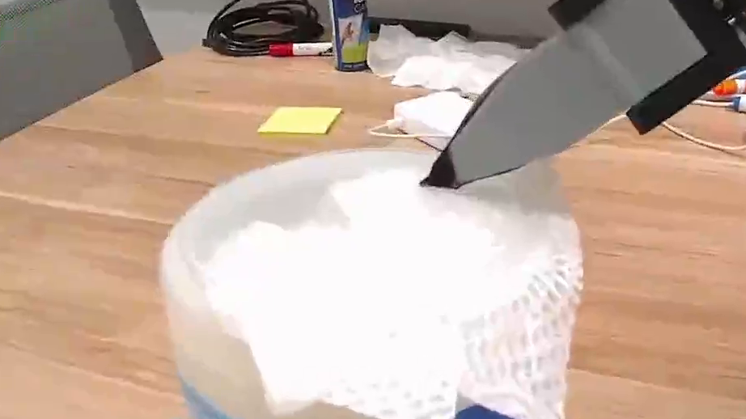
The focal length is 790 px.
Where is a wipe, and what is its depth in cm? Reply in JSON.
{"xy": [397, 306], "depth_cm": 17.7}
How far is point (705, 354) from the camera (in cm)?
50.1
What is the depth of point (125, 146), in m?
0.83
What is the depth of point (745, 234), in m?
0.64
